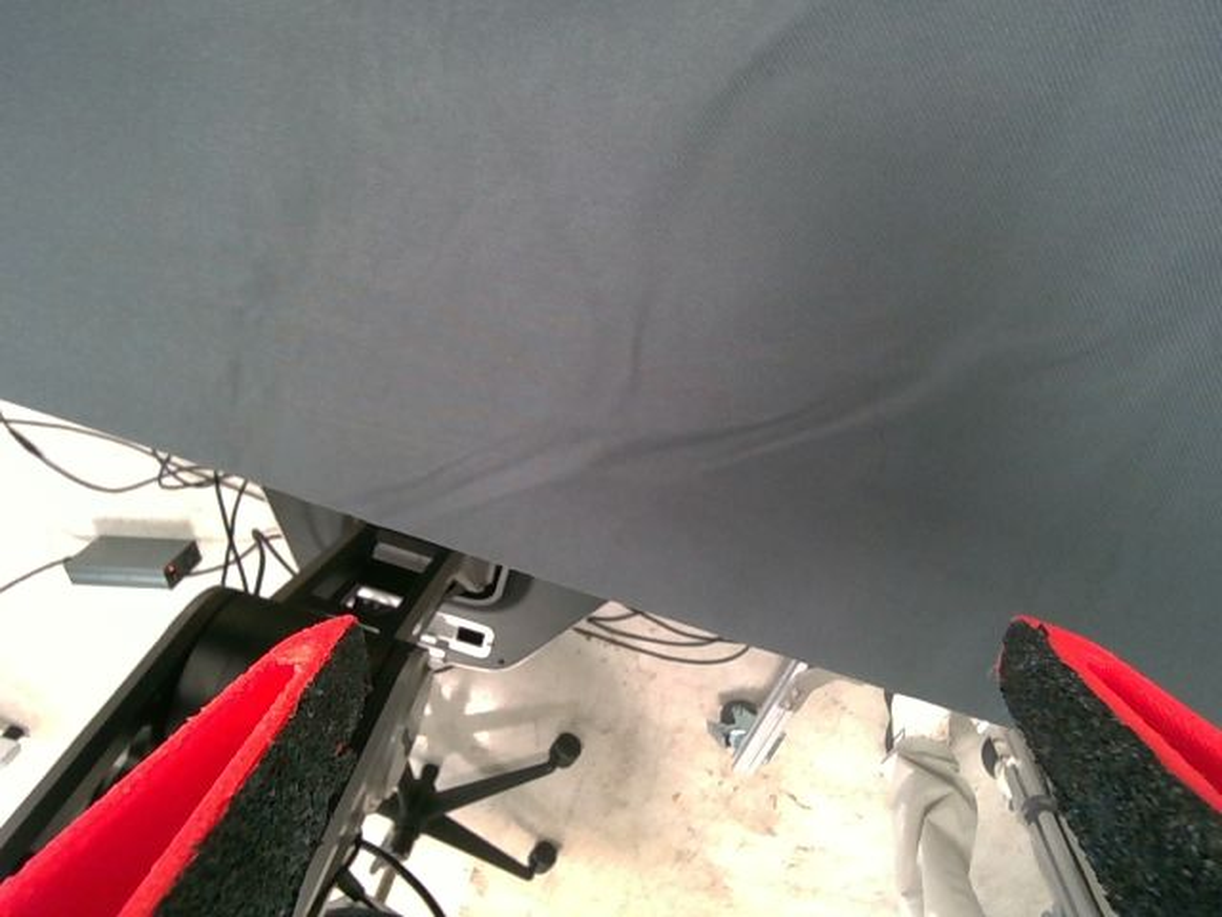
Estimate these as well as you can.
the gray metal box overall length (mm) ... 232
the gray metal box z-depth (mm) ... 1422
